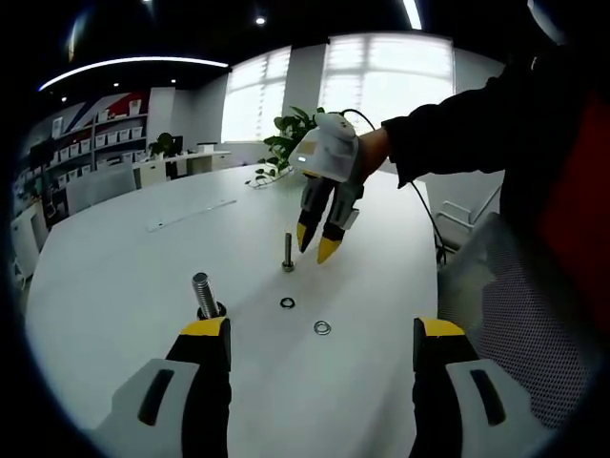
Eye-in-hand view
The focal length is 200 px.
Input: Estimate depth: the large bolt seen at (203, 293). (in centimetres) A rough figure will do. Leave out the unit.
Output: 17
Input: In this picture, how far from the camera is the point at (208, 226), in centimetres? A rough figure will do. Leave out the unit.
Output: 41
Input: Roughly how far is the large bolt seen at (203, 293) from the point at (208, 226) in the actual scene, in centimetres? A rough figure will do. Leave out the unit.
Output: 29
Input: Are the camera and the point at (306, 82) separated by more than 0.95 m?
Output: yes
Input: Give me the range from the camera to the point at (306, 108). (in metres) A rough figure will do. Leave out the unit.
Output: 2.50
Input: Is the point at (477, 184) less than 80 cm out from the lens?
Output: no
